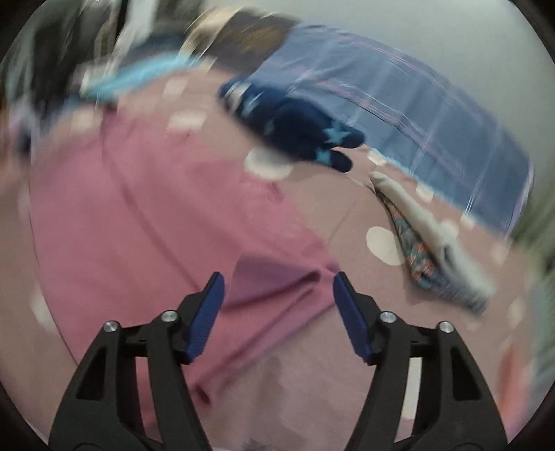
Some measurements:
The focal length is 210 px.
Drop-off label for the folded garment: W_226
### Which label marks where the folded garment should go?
The folded garment should go to W_226.

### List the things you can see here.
There are two black gripper fingers, a pink garment, a navy star-print cloth, a grey and dark patterned cloth bundle, a blue cloth-like item at the back and a polka-dot surface.

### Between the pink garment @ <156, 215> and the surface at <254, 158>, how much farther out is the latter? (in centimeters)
11 cm.

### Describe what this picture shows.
Two black gripper fingers reach toward a pink garment spread on a pale pinkish polka-dot surface, with other bundled cloths lying farther back.

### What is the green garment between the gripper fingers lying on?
The garment by the gripper fingers is pink, not green, and it lies on a pale pinkish surface with white dots.

